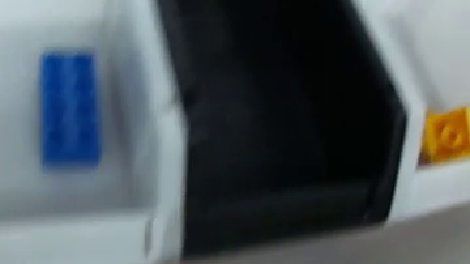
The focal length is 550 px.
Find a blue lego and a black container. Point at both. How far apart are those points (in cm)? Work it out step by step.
Blue lego: at (71, 127), depth: about 28.2 cm
Black container: at (295, 119), depth: about 33.9 cm
Gap in the image plane: about 12.9 cm
Depth gap = 33.9 - 28.2 = 5.7 cm
Distance = sqrt(gap in the image plane^2 + depth gap^2) = sqrt(12.9^2 + 5.7^2) = 14.1 cm
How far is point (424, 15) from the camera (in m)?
0.389
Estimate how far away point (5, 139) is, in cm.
29.2
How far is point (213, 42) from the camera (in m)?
0.358
